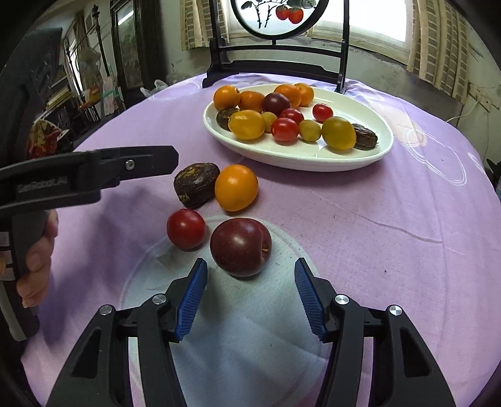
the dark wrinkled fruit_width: 4.4 cm
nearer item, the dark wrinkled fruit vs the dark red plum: the dark red plum
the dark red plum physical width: 4.0 cm
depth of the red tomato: 12.9 cm
